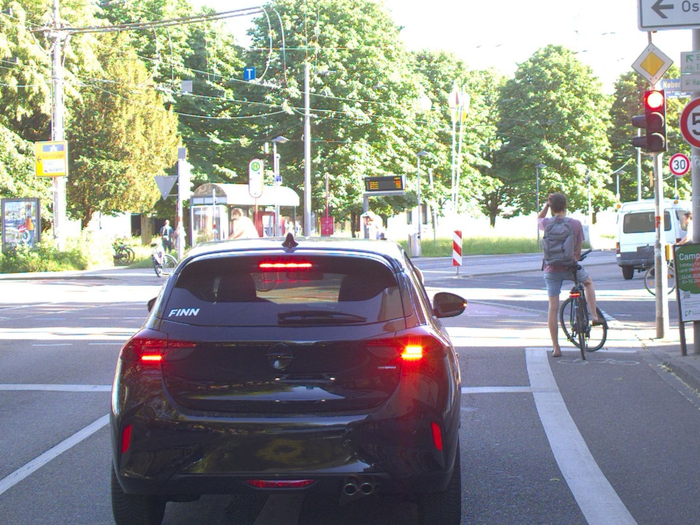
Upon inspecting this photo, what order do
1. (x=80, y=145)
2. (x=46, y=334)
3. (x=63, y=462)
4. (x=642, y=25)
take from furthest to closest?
(x=80, y=145) > (x=46, y=334) > (x=642, y=25) > (x=63, y=462)

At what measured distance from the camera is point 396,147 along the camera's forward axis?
261 ft

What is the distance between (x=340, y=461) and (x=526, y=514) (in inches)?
64.5

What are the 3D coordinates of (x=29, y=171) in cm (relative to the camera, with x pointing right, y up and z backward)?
(-1259, 353, -6277)

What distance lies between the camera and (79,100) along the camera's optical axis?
62.9 metres

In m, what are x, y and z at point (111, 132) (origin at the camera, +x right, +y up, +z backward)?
(-9.62, 5.22, -64.42)

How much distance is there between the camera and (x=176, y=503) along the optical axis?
24.4 feet

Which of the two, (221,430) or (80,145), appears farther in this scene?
(80,145)

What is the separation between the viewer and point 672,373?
16491mm

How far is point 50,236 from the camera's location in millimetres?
56788

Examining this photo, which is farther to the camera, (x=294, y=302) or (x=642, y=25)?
(x=642, y=25)

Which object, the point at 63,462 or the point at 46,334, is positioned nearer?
the point at 63,462

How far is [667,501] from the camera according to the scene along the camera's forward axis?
8.89 meters

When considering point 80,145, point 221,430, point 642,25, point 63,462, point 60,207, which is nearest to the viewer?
point 221,430

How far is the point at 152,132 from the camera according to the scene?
6311 centimetres

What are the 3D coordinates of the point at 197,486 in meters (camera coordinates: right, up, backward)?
(-0.69, -1.01, -7.28)

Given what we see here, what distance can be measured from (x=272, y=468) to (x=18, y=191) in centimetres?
5547

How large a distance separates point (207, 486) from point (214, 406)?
358 mm

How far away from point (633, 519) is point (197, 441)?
97.0 inches

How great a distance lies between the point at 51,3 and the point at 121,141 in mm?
6418

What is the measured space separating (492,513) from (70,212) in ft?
161

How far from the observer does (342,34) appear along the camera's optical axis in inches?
2909

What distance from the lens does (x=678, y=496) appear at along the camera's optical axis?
352 inches
